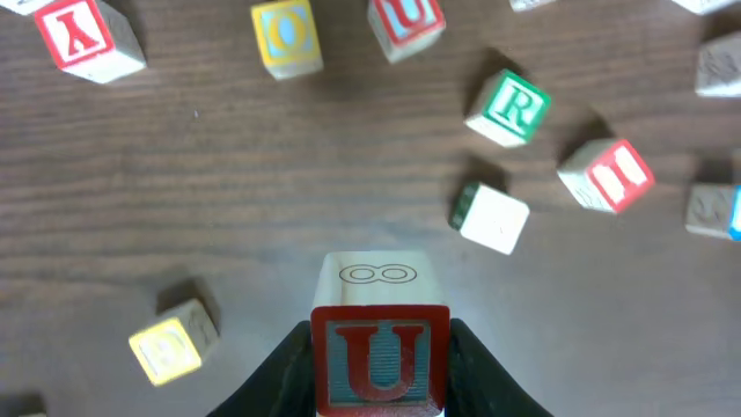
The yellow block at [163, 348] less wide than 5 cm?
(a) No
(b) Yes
b
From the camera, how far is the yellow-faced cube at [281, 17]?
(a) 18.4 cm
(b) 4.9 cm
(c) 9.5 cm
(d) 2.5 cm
a
